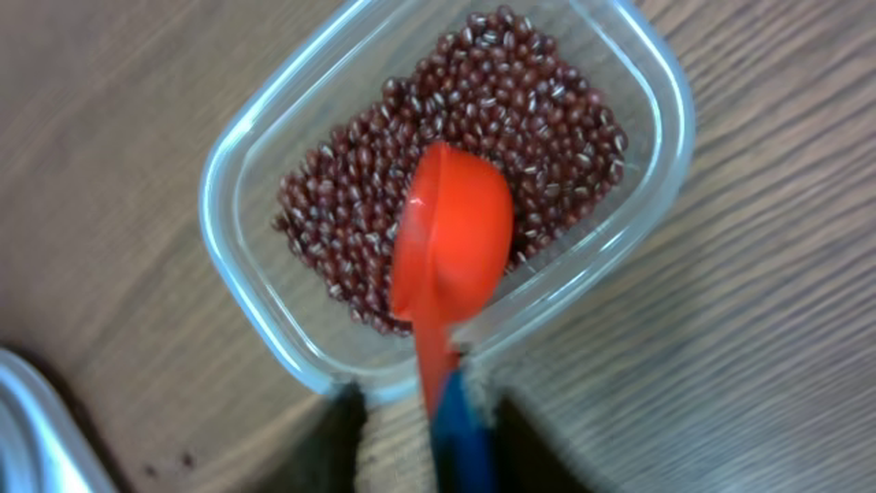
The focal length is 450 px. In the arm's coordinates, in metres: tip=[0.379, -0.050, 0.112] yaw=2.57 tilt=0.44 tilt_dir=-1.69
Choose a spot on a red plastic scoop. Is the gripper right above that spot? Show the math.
Red plastic scoop: at (455, 260)
Spot straight below the gripper: (486, 309)
Offset right in the picture ≈ -0.002 m
Offset up in the picture ≈ 0.029 m
Picture right, in the arm's axes = (cos(yaw), sin(yaw)) = (cos(2.57), sin(2.57)) = (-0.841, 0.541)
Picture up, in the arm's axes = (-sin(yaw), cos(yaw)) = (-0.541, -0.841)
Move = offset right × picture right + offset up × picture up = -0.002 × (-0.841, 0.541) + 0.029 × (-0.541, -0.841) = (-0.014, -0.025) m
Goal = tip + move = (0.379, -0.050) + (-0.014, -0.025) = (0.365, -0.075) m
Distance to move = √((-0.014)² + (-0.025)²) = 0.029 m
Lined up (within 0.02 m)? 0.029 ≥ 0.02, so no
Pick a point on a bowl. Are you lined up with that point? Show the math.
Bowl: at (378, 34)
Spot straight below the gripper: (486, 309)
Offset right in the picture ≈ -0.033 m
Offset up in the picture ≈ 0.106 m
Picture right, in the arm's axes = (cos(yaw), sin(yaw)) = (cos(2.57), sin(2.57)) = (-0.841, 0.541)
Picture up, in the arm's axes = (-sin(yaw), cos(yaw)) = (-0.541, -0.841)
Move = offset right × picture right + offset up × picture up = -0.033 × (-0.841, 0.541) + 0.106 × (-0.541, -0.841) = (-0.030, -0.107) m
Goal = tip + move = (0.379, -0.050) + (-0.030, -0.107) = (0.349, -0.157) m
Distance to move = √((-0.030)² + (-0.107)²) = 0.111 m
Lined up (within 0.02 m)? 0.111 ≥ 0.02, so no
